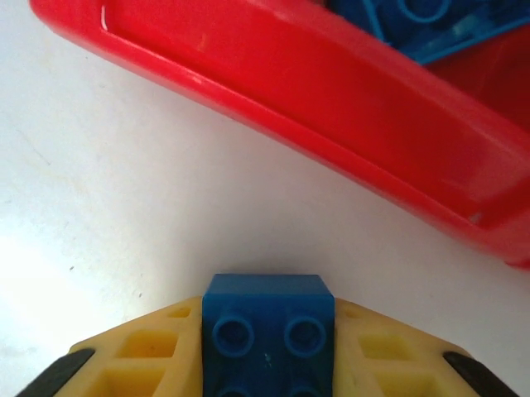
In the wrist camera image, what side-to-side and up-down translation aligns the tool tip with the red tray at [331, 141]? A rough figure will do.
Answer: Move 1 cm to the right and 5 cm up.
Say how far the tool tip is from the blue brick at [267, 318]. A rough figure will do.
Answer: Around 2 cm to the blue brick at [267, 318].
How much distance separates the camera from the red tray at [331, 141]? A rough figure will do.
Answer: I'd say 7 cm.
